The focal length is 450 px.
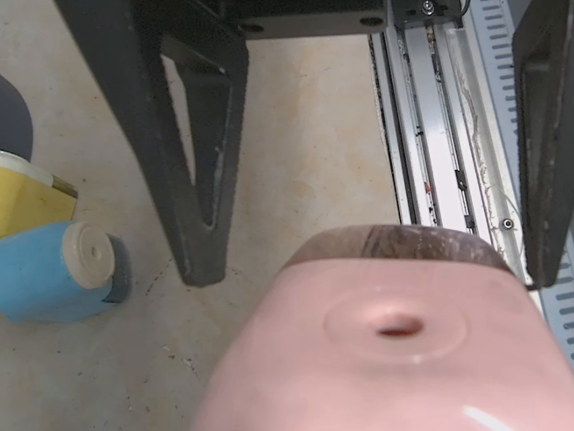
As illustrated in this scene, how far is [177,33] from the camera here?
106 millimetres

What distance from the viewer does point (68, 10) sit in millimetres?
95

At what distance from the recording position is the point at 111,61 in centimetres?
9.7

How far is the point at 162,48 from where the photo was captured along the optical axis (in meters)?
0.11

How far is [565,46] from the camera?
2.83 inches

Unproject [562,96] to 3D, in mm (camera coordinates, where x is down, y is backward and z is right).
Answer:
(-21, -76, 52)

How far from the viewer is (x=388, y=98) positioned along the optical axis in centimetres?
32.3

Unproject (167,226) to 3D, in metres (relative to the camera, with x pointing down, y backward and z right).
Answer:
(0.002, -0.110, -0.025)

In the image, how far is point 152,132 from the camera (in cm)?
10.1

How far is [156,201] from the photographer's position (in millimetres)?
108

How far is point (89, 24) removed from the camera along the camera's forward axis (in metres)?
0.10

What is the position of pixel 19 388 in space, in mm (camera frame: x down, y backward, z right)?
(80, -268, -130)
